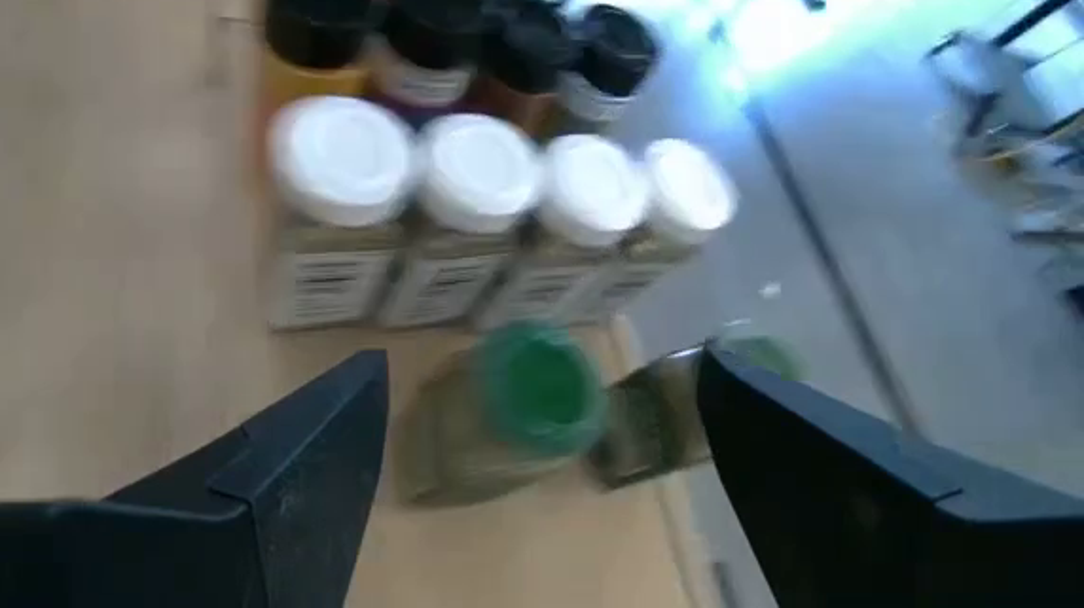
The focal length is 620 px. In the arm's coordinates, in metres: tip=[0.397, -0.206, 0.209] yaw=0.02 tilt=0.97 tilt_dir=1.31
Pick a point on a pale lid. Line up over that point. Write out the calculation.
Pale lid: pixel (340, 150)
Going straight down, the gripper lands at: (331, 543)
Error right in the picture: about -0.036 m
Error up in the picture: about 0.096 m
Picture right, in the arm's axes = (cos(yaw), sin(yaw)) = (cos(0.02), sin(0.02)) = (1.000, 0.020)
Picture up, in the arm's axes = (-sin(yaw), cos(yaw)) = (-0.020, 1.000)
Move = error right * picture right + error up * picture up = -0.036 * (1.000, 0.020) + 0.096 * (-0.020, 1.000) = (-0.038, 0.095) m
Goal = tip + move = (0.397, -0.206) + (-0.038, 0.095) = (0.359, -0.111) m
Length of the move = sqrt((-0.038)^2 + 0.095^2) = 0.102 m
Lined up before moving (within 0.02 m)? 0.102 >= 0.02, so no
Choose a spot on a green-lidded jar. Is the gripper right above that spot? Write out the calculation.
Green-lidded jar: pixel (505, 417)
Going straight down, the gripper lands at: (331, 543)
Error right in the picture: about 0.023 m
Error up in the picture: about 0.017 m
Picture right, in the arm's axes = (cos(yaw), sin(yaw)) = (cos(0.02), sin(0.02)) = (1.000, 0.020)
Picture up, in the arm's axes = (-sin(yaw), cos(yaw)) = (-0.020, 1.000)
Move = error right * picture right + error up * picture up = 0.023 * (1.000, 0.020) + 0.017 * (-0.020, 1.000) = (0.023, 0.017) m
Goal = tip + move = (0.397, -0.206) + (0.023, 0.017) = (0.420, -0.189) m
Length of the move = sqrt(0.023^2 + 0.017^2) = 0.029 m
Lined up (within 0.02 m)? 0.029 >= 0.02, so no
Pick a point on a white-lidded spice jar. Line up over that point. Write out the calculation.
White-lidded spice jar: pixel (594, 194)
Going straight down, the gripper lands at: (331, 543)
Error right in the picture: about 0.056 m
Error up in the picture: about 0.103 m
Picture right, in the arm's axes = (cos(yaw), sin(yaw)) = (cos(0.02), sin(0.02)) = (1.000, 0.020)
Picture up, in the arm's axes = (-sin(yaw), cos(yaw)) = (-0.020, 1.000)
Move = error right * picture right + error up * picture up = 0.056 * (1.000, 0.020) + 0.103 * (-0.020, 1.000) = (0.054, 0.104) m
Goal = tip + move = (0.397, -0.206) + (0.054, 0.104) = (0.451, -0.102) m
Length of the move = sqrt(0.054^2 + 0.104^2) = 0.117 m
Lined up before moving (within 0.02 m)? 0.117 >= 0.02, so no
